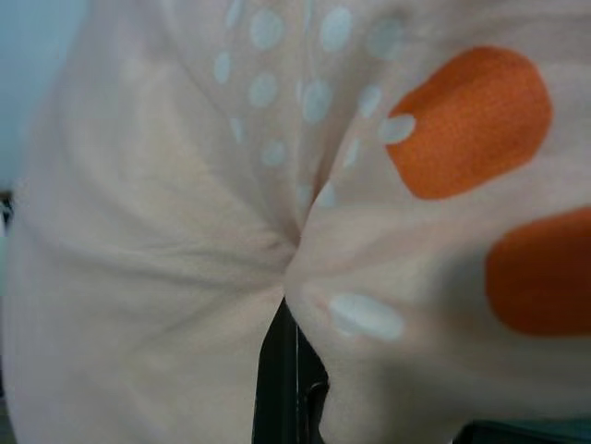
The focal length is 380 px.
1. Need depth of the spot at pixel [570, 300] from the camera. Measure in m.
About 0.052 m.
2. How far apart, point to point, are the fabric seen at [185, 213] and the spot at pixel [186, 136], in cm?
About 2.3 cm.
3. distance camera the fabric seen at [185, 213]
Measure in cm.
About 11.0 cm.
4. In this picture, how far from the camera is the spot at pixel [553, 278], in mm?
About 52 mm.
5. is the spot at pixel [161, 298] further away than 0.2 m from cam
No.
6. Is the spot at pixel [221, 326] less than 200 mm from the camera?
Yes.
